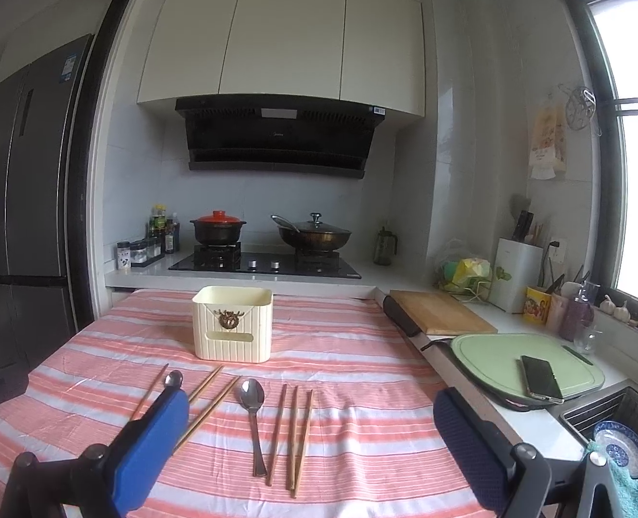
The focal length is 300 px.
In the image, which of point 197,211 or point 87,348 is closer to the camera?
point 87,348

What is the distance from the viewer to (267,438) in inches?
14.07

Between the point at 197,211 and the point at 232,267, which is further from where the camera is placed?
the point at 197,211

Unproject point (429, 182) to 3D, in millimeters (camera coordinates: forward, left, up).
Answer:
(1120, -445, 319)

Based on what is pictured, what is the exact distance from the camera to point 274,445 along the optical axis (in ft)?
1.130

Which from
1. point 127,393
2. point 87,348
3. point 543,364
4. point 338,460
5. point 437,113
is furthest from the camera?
point 437,113

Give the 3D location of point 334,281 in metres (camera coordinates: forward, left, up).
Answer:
(1.056, -0.056, -0.080)

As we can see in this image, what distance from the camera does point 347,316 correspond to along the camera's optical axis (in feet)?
2.819

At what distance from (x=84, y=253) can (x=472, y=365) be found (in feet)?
3.929

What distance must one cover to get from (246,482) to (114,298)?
3.194 feet

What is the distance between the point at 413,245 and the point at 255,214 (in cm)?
79.6

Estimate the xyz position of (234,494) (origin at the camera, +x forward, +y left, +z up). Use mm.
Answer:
(248, 96, -263)

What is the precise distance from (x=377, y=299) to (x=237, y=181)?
0.950 m

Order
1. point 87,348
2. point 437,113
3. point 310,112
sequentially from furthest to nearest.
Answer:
point 310,112, point 437,113, point 87,348

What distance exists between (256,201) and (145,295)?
0.800 metres

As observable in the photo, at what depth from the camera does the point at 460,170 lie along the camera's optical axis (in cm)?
108.2

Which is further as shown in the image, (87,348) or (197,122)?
(197,122)

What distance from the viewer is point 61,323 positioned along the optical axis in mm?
851

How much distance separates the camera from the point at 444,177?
1.083 meters

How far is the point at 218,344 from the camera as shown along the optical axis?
546 millimetres

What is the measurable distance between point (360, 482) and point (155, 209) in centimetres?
146.6

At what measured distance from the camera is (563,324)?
0.659m

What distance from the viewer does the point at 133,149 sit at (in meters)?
1.050
